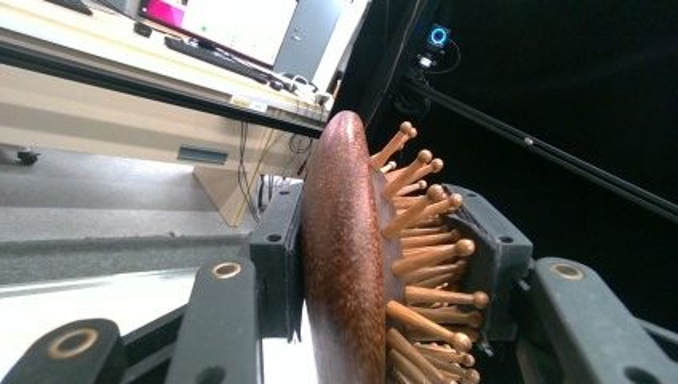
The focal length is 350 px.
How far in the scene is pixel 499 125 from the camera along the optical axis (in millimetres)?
1163

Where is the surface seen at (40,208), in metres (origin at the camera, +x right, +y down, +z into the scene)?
(-1.155, 0.065, 1.328)

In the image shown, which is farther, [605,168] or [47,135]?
[47,135]

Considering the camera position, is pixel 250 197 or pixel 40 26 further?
pixel 250 197

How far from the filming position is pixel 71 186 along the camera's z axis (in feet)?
4.941

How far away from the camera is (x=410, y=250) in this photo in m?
0.095

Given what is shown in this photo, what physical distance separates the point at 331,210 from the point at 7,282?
4.596ft

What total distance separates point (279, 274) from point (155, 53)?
1342 mm

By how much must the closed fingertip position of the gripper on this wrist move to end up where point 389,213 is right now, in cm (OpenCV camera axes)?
(0.4, -0.1, -1.5)

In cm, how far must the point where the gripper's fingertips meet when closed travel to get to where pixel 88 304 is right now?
46.0

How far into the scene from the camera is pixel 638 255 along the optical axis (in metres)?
0.944

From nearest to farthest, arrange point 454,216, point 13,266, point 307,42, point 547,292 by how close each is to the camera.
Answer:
point 547,292 < point 454,216 < point 13,266 < point 307,42

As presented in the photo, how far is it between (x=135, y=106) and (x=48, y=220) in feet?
1.818

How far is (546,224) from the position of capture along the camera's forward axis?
111.4cm

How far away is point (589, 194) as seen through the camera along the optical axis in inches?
40.06

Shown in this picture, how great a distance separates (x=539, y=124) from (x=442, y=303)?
1.227 metres

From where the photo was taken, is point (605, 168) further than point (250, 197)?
No

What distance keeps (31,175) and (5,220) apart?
321 millimetres

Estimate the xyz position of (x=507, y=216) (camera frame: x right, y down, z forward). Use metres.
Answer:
(0.585, 0.086, 1.208)

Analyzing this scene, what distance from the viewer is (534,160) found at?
112.9 cm

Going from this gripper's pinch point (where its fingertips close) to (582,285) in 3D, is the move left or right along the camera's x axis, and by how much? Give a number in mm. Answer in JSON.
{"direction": "right", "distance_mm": 37}

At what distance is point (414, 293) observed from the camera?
3.39 inches

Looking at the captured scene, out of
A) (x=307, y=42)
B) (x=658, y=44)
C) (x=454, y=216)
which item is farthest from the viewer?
(x=307, y=42)

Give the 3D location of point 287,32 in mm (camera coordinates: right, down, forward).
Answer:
(-264, -792, 1721)

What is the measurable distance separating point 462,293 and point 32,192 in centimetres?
180.9

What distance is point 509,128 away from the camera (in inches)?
44.89

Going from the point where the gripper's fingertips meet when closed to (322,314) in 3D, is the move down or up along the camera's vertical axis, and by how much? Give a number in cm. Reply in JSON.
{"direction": "down", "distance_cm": 1.9}
